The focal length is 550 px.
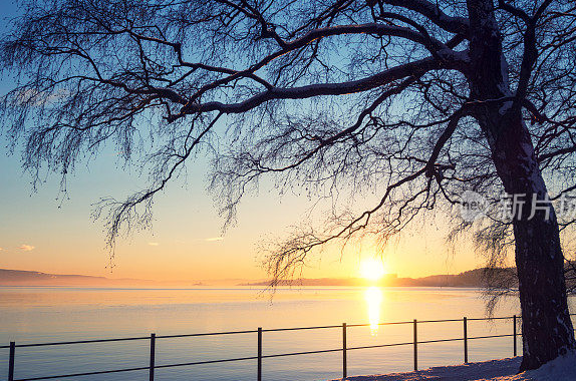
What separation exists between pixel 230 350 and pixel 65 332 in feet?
49.2

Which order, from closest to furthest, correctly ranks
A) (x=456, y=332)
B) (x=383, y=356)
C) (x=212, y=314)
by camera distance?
(x=383, y=356) → (x=456, y=332) → (x=212, y=314)

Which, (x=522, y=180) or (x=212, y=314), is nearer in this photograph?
(x=522, y=180)

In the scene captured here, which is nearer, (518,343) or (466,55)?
(466,55)

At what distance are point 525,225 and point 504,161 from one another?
3.89 ft

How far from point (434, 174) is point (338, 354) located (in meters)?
19.9

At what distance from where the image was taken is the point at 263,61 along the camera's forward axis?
10.6 metres

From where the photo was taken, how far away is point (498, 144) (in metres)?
10.0

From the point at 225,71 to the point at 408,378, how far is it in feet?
23.3

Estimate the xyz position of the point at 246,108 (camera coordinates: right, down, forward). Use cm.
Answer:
(-80, -155, 1058)

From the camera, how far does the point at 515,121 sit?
9.93 metres

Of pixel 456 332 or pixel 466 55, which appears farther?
pixel 456 332

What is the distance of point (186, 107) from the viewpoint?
32.0ft

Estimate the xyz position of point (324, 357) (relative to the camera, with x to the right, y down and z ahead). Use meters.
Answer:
(1.93, 8.82, 29.01)

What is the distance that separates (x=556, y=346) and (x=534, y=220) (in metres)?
2.13

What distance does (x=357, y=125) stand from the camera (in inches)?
465

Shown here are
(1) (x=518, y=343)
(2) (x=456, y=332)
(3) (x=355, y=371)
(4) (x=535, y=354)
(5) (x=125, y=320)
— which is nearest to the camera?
(4) (x=535, y=354)

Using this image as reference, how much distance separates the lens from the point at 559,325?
364 inches

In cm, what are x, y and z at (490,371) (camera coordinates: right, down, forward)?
(436, 391, 1190)

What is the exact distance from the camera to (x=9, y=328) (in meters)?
42.3

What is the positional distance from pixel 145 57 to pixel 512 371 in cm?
946

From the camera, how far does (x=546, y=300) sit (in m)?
9.38

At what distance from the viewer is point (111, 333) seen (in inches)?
1528
